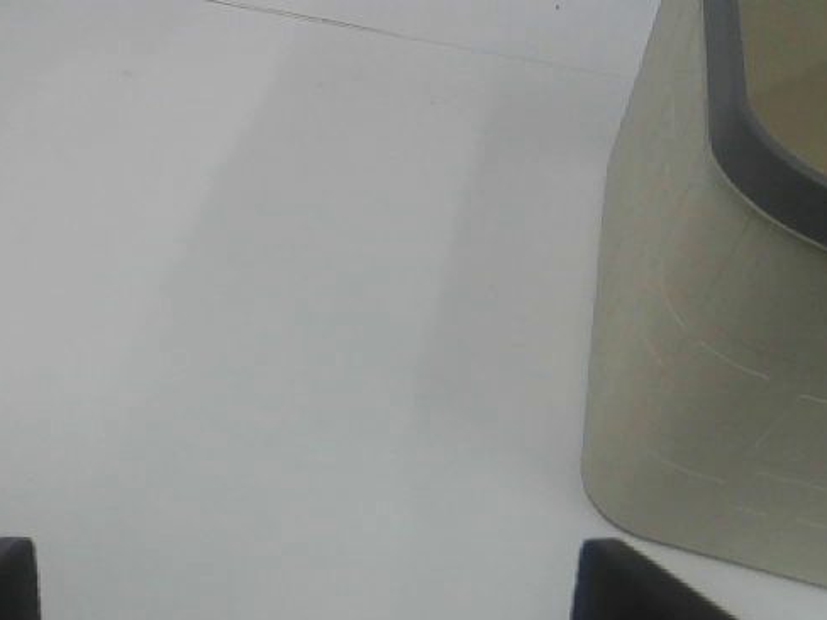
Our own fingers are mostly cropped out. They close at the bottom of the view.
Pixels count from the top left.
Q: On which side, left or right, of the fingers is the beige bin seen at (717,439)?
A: Right, no doubt.
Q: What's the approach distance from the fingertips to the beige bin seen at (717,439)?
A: About 196 millimetres along the axis.
